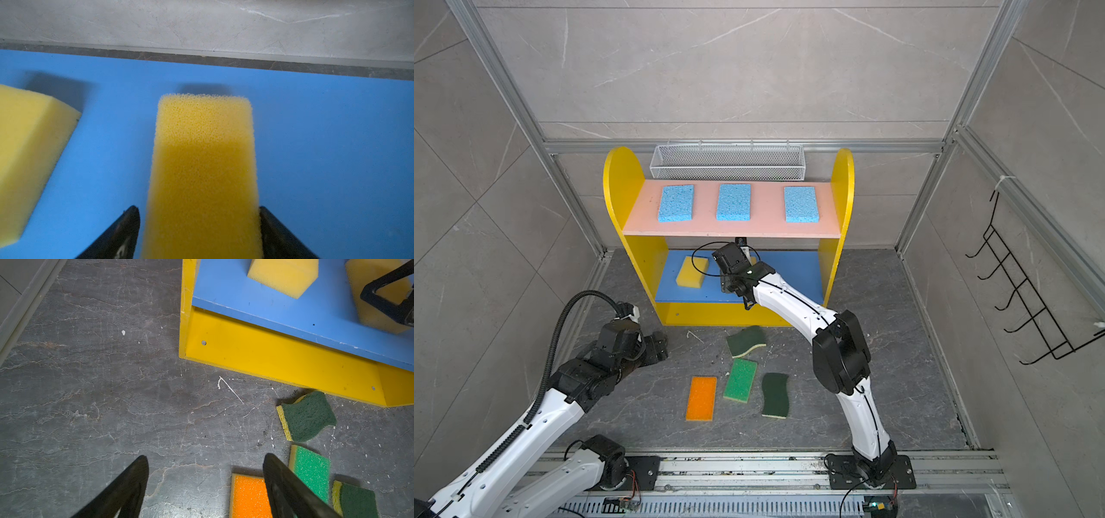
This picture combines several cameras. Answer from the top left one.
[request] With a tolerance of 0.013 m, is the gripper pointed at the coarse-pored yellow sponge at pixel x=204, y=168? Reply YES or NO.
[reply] NO.
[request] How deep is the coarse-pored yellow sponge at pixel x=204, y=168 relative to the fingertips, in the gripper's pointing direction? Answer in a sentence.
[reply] Only counting the approach direction, the coarse-pored yellow sponge at pixel x=204, y=168 is forward of the fingertip plane by 0.4 in.
